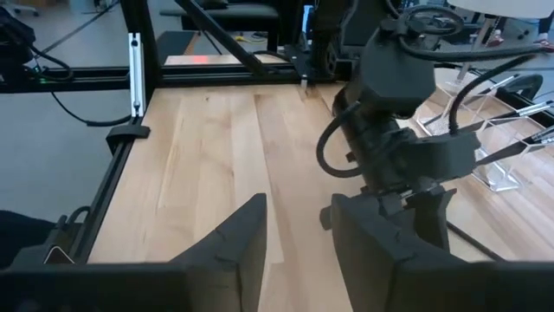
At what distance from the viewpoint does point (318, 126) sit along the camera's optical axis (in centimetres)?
48.2

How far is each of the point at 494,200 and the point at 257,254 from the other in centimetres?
41.0

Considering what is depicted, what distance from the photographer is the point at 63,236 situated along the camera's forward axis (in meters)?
0.258

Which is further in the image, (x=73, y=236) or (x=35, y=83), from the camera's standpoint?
(x=35, y=83)

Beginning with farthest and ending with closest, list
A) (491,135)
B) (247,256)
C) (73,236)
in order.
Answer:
(491,135) > (73,236) > (247,256)

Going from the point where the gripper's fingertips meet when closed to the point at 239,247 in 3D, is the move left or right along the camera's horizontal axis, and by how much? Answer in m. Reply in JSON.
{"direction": "left", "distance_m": 0.019}

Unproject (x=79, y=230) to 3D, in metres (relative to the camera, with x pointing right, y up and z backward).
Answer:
(-0.206, -0.077, -0.293)

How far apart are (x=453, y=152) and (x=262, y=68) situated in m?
0.441

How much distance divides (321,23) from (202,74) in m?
0.261

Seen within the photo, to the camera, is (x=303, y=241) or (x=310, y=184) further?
(x=310, y=184)

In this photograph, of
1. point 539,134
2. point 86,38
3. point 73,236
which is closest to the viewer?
point 73,236

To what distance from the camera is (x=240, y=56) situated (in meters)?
0.561

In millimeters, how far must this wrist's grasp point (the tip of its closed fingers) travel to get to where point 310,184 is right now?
268

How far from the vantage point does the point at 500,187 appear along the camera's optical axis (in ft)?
1.248

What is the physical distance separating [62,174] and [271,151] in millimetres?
1565

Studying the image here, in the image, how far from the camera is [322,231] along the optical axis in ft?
1.034

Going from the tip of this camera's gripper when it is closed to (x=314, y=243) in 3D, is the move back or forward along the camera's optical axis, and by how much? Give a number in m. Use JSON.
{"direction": "forward", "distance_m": 0.194}

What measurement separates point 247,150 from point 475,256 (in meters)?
0.310

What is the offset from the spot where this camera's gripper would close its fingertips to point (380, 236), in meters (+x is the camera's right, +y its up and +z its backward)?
(0.017, -0.002, 0.037)

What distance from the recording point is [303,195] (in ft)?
1.175

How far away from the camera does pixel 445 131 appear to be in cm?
47.5

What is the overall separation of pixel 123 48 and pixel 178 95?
299.4 centimetres

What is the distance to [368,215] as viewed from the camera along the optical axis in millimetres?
86

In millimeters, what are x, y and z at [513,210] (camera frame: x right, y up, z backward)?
(304, -66, -353)

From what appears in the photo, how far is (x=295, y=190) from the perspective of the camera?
364mm

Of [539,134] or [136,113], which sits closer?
[539,134]

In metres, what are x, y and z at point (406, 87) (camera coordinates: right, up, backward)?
(0.110, 0.059, -0.234)
